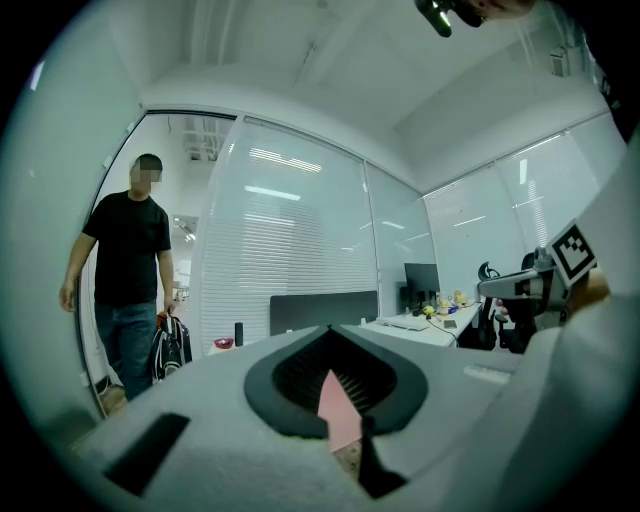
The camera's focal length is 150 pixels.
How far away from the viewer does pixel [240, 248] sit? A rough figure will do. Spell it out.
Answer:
seventy-eight centimetres
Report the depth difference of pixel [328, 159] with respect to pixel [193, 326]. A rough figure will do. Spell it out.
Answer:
sixty-three centimetres
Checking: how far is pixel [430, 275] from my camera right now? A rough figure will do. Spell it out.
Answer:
one hundred thirty-one centimetres
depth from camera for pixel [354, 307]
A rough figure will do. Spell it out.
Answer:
one hundred centimetres
